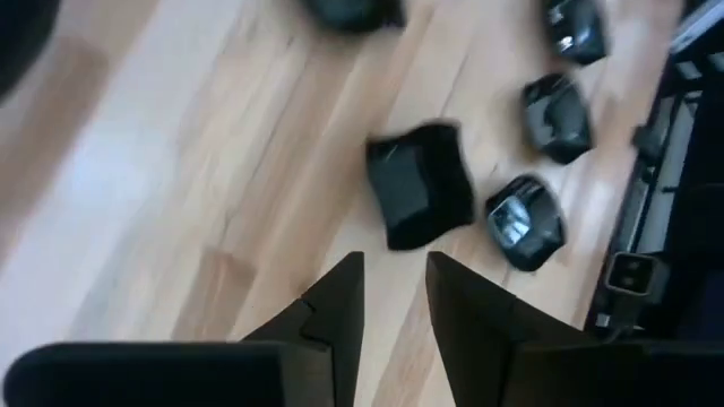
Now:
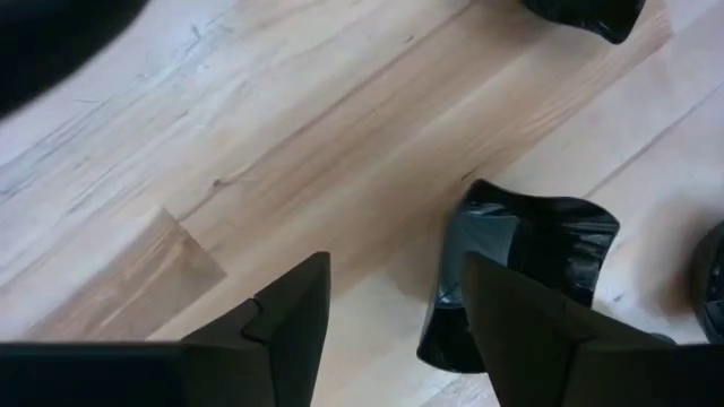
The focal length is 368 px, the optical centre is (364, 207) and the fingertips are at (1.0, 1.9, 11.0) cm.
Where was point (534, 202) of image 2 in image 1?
[411, 136]
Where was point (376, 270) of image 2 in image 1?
[344, 221]
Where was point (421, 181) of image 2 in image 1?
[342, 154]
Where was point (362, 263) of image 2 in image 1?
[333, 220]
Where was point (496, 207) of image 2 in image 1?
[394, 148]
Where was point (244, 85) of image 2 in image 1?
[214, 154]
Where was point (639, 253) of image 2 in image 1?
[492, 134]
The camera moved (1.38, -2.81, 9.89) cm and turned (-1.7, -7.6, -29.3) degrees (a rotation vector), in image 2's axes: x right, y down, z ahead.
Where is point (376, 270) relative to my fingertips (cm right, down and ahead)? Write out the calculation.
Match in image 1: (344, 221)
Lens distortion: small
Without the rotation = (344, 221) rotated by (1.7, 7.6, 29.3) degrees = (389, 211)
Parallax in y = 211 - 270 = -59 px
Pixels from centre = 211 - 207 = 4 px
Depth = (focal length * move down - pixels from centre * move ahead) / parallax = (368 * (-2.81) - 4 * 9.89) / (-59) = (-1034.08 - 39.56) / (-59) = -1073.64 / (-59) = 18.2 cm
Right of the camera = (x - centre x) * depth / focal length = (376 - 364) * 18.2 / 368 = 0.6 cm
Down from the camera = (y - centre y) * depth / focal length = (270 - 207) * 18.2 / 368 = 3.1 cm
From the fingertips = (right, down, depth) - fingertips = (0.6, 3.1, 18.2) - (1.0, 1.9, 11.0) = (-0.4, 1.2, 7.2) cm
Is that point where the fingertips would close? no
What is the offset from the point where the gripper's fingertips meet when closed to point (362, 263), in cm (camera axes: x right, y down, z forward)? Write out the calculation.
Match in image 1: (333, 220)
Lens distortion: small
Without the rotation = (333, 220) rotated by (1.7, 7.6, 29.3) degrees = (380, 205)
Parallax in y = 205 - 263 = -58 px
Pixels from centre = 205 - 207 = -2 px
Depth = (focal length * move down - pixels from centre * move ahead) / parallax = (368 * (-2.81) - (-2) * 9.89) / (-58) = (-1034.08 - (-19.78)) / (-58) = -1014.3 / (-58) = 17.5 cm
Right of the camera = (x - centre x) * depth / focal length = (362 - 364) * 17.5 / 368 = -0.1 cm
Down from the camera = (y - centre y) * depth / focal length = (263 - 207) * 17.5 / 368 = 2.7 cm
From the fingertips = (right, down, depth) - fingertips = (-0.1, 2.7, 17.5) - (1.0, 1.9, 11.0) = (-1.1, 0.8, 6.5) cm
Is that point where the fingertips would close? no
